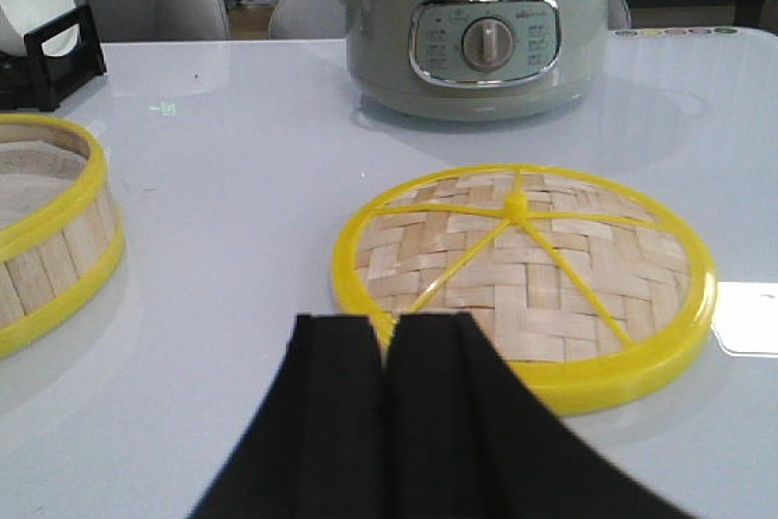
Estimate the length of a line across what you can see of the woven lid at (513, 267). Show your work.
True size ≈ 21.4 cm
Edge pixels: (363, 208), (702, 342)
Apparent size = √((702 − 363)² + (342 − 208)²) = 365 px
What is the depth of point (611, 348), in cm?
33.1
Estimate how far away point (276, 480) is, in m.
0.075
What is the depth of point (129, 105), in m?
0.709
